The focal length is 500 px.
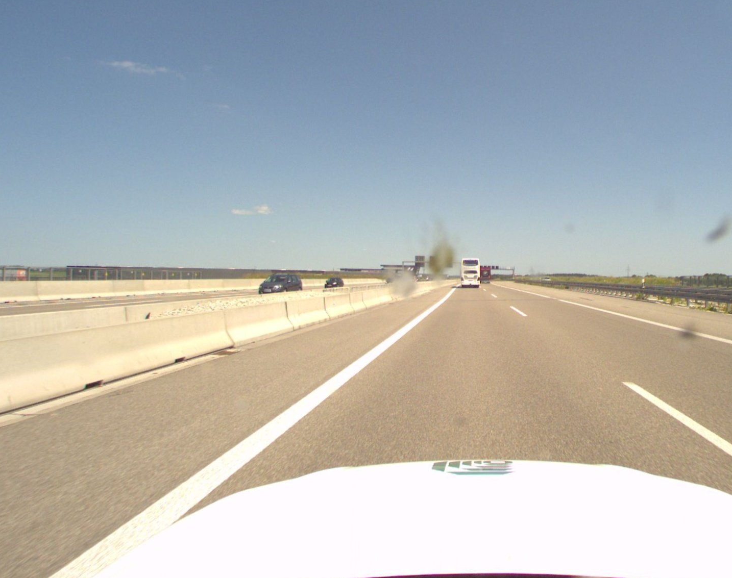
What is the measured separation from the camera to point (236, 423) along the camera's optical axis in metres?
5.64

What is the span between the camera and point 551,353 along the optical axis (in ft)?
30.6

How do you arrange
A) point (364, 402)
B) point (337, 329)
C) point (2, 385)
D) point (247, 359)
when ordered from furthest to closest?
point (337, 329) > point (247, 359) > point (2, 385) > point (364, 402)

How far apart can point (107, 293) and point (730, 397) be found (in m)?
40.0

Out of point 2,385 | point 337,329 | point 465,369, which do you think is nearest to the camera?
point 2,385

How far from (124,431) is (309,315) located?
11.3 meters

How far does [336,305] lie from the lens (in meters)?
20.0

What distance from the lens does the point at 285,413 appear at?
19.6ft

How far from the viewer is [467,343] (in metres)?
11.3

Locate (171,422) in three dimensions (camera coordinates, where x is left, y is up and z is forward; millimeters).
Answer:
(1991, -1407, 5893)

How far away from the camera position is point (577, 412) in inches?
205

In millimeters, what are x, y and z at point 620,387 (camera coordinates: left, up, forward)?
(-3473, -1335, 6235)

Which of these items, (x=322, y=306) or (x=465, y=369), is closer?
(x=465, y=369)

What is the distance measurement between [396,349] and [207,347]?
377 centimetres

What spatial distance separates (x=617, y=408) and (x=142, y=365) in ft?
24.0

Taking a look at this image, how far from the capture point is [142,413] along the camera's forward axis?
250 inches

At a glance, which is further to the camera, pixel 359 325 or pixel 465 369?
pixel 359 325

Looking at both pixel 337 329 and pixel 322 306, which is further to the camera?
pixel 322 306

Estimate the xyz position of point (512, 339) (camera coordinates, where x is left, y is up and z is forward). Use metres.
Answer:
(-3.59, -1.22, 11.60)

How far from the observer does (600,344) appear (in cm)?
1023

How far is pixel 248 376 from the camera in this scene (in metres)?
8.47

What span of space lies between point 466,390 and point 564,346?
460cm

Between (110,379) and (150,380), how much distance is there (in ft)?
1.70
